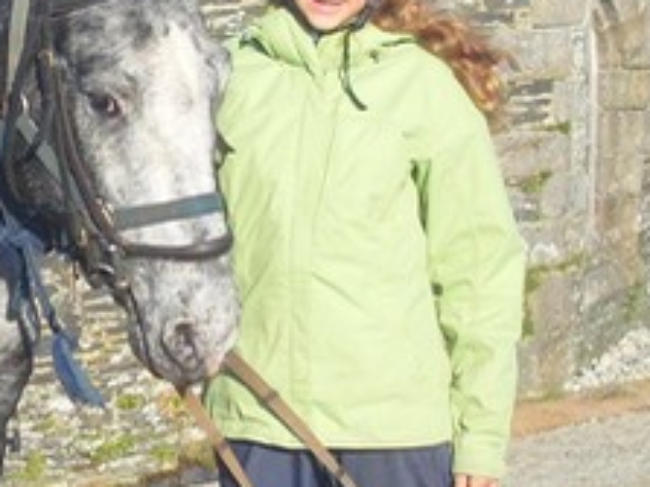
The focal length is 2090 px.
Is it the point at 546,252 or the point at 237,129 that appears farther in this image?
the point at 546,252

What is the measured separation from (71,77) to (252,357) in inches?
28.0

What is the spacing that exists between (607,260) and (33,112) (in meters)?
13.4

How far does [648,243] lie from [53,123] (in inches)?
565

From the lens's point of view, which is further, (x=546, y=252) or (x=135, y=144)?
(x=546, y=252)

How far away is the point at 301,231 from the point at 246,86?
1.03 feet

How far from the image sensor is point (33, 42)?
4096 mm

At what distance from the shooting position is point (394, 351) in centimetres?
424

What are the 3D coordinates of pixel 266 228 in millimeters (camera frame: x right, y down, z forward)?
(-117, -29, 4201)

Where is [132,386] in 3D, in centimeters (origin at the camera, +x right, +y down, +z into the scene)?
(-121, 90, 1310)

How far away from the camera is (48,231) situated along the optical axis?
4.32 meters

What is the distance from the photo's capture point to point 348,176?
13.6 ft

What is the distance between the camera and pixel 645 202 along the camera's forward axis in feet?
58.6

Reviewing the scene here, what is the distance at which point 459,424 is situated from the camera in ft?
14.0

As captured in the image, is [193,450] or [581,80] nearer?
[193,450]

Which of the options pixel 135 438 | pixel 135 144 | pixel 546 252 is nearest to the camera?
pixel 135 144

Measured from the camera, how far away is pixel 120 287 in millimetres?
3981

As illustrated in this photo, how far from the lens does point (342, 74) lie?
418 centimetres

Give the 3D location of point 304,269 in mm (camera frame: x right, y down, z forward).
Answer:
(-41, 52, 4182)

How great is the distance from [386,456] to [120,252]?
0.76 m

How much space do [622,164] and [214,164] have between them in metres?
13.9

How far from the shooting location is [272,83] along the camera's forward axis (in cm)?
420

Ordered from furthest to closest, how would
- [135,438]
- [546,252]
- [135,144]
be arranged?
[546,252]
[135,438]
[135,144]
